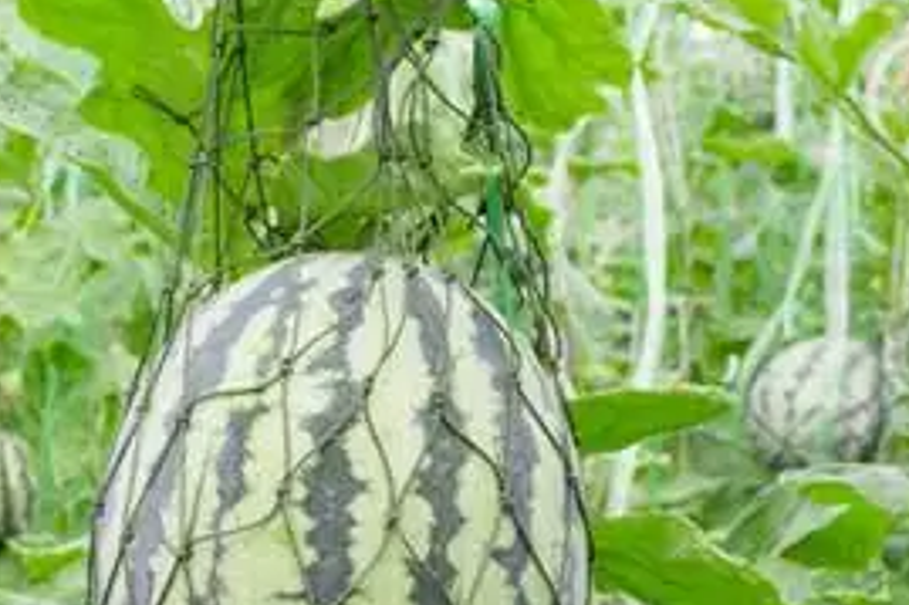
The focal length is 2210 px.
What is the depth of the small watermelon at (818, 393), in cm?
342.2
